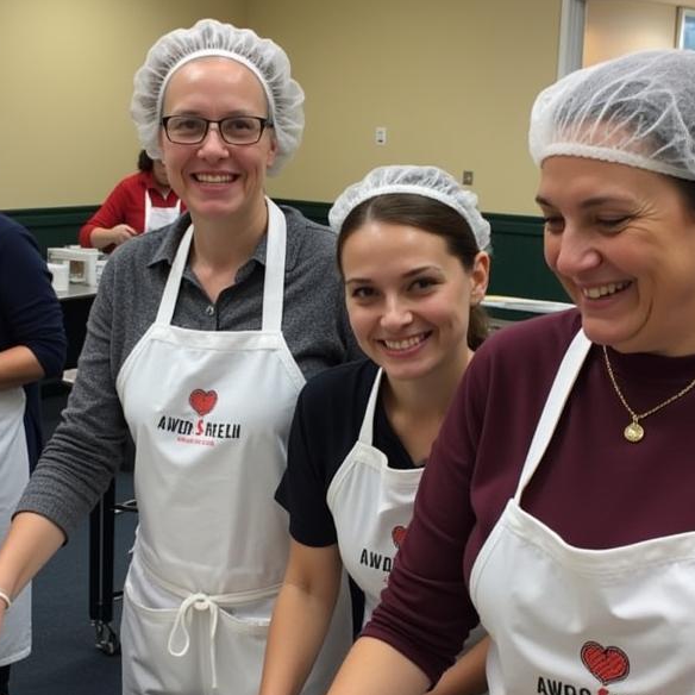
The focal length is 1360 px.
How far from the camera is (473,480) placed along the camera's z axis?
4.96ft

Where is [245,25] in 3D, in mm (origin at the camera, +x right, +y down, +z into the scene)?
(-700, -2195, 9426)

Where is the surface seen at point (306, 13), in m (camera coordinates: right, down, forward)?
(-0.28, -2.22, 9.23)

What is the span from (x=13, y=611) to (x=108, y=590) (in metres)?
1.18

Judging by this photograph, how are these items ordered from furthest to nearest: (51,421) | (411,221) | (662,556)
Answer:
(51,421) > (411,221) > (662,556)

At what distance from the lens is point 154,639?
210 cm

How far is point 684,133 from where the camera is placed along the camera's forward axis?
1.28 metres

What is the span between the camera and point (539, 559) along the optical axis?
139cm

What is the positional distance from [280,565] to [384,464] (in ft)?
1.07

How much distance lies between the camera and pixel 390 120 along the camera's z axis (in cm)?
888

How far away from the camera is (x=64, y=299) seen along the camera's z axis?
600 centimetres

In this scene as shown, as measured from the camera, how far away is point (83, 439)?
2132 mm

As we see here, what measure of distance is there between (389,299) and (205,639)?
25.0 inches

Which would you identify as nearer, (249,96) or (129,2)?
(249,96)

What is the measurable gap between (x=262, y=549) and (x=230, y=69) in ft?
2.34

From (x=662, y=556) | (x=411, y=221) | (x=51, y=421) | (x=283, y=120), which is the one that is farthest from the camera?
(x=51, y=421)

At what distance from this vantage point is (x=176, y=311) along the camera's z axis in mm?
2115

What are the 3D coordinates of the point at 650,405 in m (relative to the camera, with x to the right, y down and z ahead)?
(0.31, 0.06, 1.39)

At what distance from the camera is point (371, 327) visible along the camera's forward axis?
1.78 meters

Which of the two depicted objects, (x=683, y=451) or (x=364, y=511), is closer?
(x=683, y=451)

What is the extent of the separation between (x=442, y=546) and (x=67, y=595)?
360 centimetres

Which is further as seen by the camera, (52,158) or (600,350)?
(52,158)

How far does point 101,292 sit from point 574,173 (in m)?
1.05
